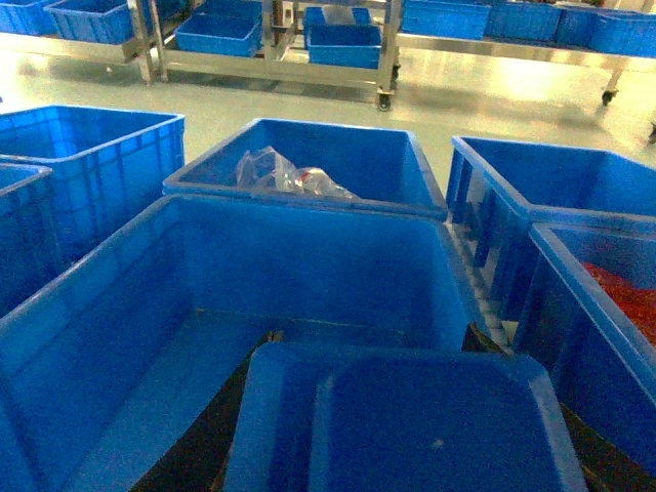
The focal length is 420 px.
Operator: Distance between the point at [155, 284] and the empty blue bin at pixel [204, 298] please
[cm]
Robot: 9.8
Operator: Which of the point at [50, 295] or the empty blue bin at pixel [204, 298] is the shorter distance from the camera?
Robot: point at [50, 295]
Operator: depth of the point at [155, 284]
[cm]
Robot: 43.6
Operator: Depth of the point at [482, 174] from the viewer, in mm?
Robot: 647
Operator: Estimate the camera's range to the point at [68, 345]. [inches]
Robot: 12.1
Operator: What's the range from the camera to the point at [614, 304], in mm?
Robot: 325
